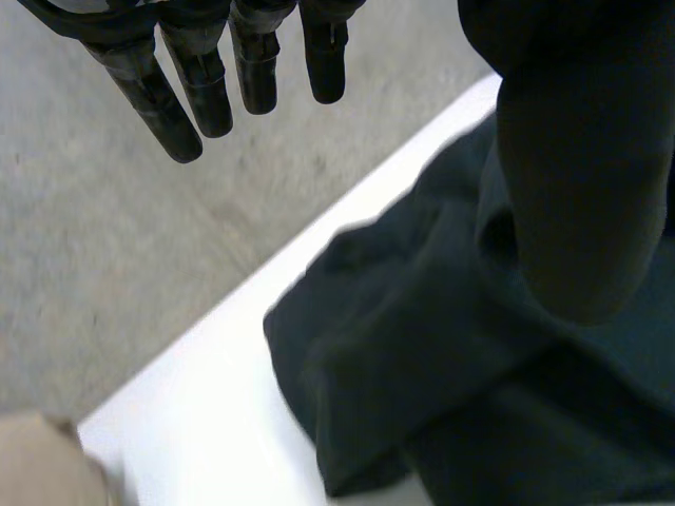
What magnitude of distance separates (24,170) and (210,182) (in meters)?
0.23

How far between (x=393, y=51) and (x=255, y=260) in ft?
1.53

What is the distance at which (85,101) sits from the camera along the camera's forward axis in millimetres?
542

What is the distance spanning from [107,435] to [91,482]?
0.857 ft

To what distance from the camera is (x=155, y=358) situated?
24.12 inches

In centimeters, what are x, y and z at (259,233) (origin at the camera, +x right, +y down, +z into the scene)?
(-12.8, -3.8, 67.7)

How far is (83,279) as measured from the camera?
22.09 inches

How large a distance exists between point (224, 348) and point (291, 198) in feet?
0.92

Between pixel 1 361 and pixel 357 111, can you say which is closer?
pixel 1 361

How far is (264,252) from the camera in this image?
68.4cm

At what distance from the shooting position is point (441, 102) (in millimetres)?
834

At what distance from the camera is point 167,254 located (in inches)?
24.05

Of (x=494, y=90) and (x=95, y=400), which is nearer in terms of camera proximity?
(x=95, y=400)

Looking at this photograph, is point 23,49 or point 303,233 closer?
point 23,49

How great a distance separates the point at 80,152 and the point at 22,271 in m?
0.17

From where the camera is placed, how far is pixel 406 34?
2.553ft

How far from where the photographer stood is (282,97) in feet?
2.20

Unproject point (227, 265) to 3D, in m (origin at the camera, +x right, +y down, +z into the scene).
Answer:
(-0.176, 0.014, 0.656)

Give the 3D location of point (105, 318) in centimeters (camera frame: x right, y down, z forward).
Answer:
(-32.7, 8.8, 57.8)

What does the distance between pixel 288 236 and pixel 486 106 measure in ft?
1.43

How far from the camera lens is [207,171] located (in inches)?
24.69
